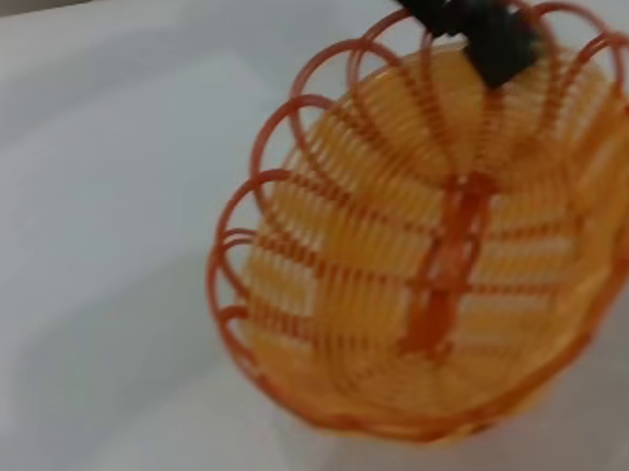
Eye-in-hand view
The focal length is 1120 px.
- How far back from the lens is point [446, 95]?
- I'd estimate 0.423 m.
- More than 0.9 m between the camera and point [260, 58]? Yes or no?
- No.
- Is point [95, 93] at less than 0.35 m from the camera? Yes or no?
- No.
